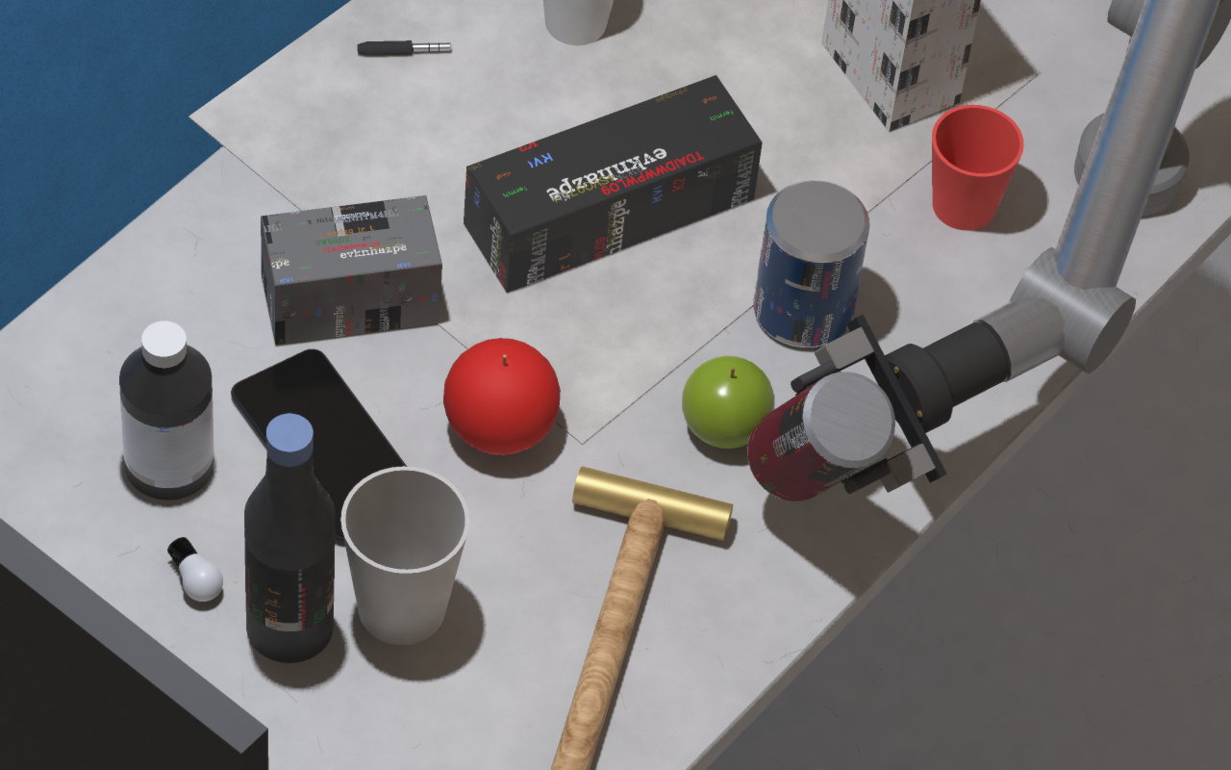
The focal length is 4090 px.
> the depth at the cup seen at x=972, y=164? Answer in a sentence.
The depth at the cup seen at x=972, y=164 is 3.06 metres.
> The surface at x=986, y=494 vs the can seen at x=811, y=263: is the first one nearer the camera? (yes/no)
No
> In this photo, does the hammer seen at x=625, y=590 lie less than 1 metre from the point the shot was taken from? (yes/no)
No
> what depth is the plug seen at x=399, y=47 at
Answer in a sentence.
The picture puts the plug seen at x=399, y=47 at a depth of 3.11 metres.
> Distance, the cup seen at x=972, y=164 to the plug seen at x=399, y=47? Answer in a sentence.
The actual distance between the cup seen at x=972, y=164 and the plug seen at x=399, y=47 is close to 0.44 metres.
> Estimate the camera's range to the surface at x=275, y=252. Answer in a sentence.
Seen from the camera, the surface at x=275, y=252 lies at a depth of 2.91 metres.
> what depth is the surface at x=1107, y=355 at
Answer in a sentence.
Seen from the camera, the surface at x=1107, y=355 lies at a depth of 2.89 metres.
> Checking: how far is the surface at x=951, y=196 from my camera right now? Answer in a sentence.
The estimated depth of the surface at x=951, y=196 from the camera is 3.02 metres.
